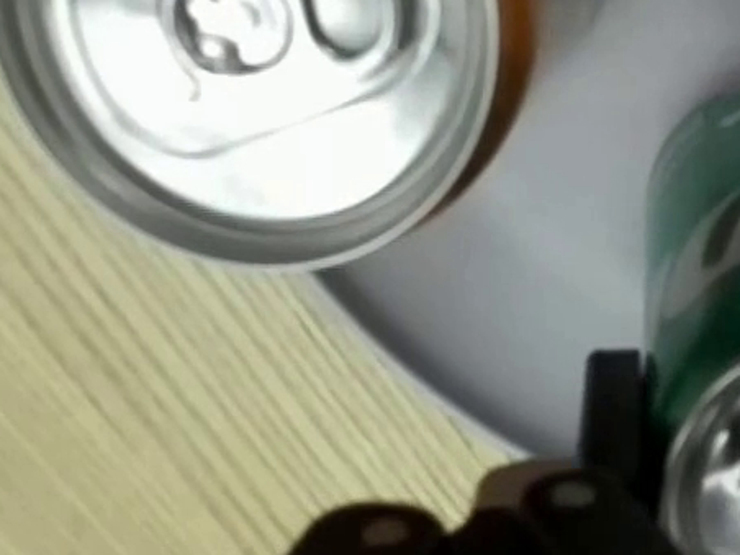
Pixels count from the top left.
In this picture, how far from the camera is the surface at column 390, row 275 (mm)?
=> Roughly 237 mm.
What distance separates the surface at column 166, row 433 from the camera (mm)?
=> Roughly 277 mm from the viewpoint.
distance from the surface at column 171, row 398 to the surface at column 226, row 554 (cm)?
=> About 4.0 cm apart.
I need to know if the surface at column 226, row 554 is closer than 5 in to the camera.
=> No
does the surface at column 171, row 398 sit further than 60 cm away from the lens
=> No
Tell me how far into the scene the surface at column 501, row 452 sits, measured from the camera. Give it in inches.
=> Estimated at 10.1 in.
